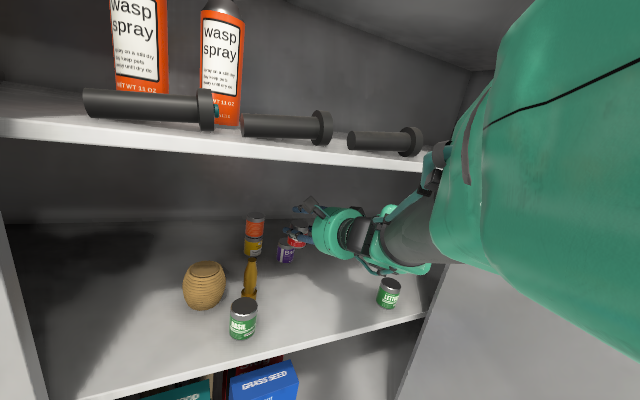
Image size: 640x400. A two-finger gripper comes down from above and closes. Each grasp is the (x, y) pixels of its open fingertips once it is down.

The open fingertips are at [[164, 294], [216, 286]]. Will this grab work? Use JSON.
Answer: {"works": false, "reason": "finger_hits_object"}

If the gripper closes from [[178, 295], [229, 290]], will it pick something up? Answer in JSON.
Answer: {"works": false, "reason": "slips"}

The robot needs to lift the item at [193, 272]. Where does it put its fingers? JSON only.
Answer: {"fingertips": [[179, 285], [228, 280]]}

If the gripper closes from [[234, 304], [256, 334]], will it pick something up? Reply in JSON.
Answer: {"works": true}

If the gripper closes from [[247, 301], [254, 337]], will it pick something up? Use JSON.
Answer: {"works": true}

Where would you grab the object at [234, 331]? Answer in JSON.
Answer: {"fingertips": [[223, 320], [262, 318]]}

